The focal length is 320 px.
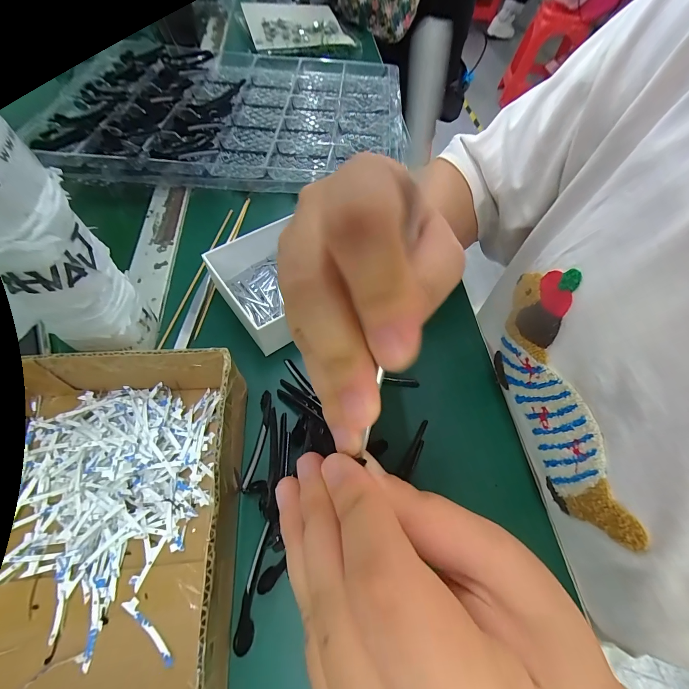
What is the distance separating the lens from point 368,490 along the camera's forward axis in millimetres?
93

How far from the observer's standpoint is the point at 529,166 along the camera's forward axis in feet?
0.738

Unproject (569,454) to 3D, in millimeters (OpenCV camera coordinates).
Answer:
(145, 71, 205)

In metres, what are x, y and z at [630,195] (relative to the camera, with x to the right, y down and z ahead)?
(0.152, -0.080, 0.170)

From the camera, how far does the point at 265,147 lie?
1.328ft

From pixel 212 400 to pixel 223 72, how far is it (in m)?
0.523

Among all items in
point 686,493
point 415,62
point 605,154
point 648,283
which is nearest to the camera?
point 686,493

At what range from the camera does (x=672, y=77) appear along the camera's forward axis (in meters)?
0.154

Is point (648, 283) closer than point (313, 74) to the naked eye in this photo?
Yes

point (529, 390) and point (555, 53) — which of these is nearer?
point (529, 390)

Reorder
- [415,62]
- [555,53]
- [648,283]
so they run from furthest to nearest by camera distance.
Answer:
[555,53], [415,62], [648,283]

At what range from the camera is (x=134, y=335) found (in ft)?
0.824

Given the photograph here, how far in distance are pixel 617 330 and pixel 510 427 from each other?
122mm

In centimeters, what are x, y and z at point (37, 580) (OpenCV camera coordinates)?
(-18.1, 14.0, 18.8)

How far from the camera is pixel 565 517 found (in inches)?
8.38

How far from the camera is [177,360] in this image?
0.220m

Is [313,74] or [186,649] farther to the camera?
[313,74]

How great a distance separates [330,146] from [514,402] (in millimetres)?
343

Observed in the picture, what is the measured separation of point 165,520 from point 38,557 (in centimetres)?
6.9

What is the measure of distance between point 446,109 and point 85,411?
3.787 ft

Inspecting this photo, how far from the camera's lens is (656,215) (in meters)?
0.159

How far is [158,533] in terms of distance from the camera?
206 millimetres

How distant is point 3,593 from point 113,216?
38.8 centimetres
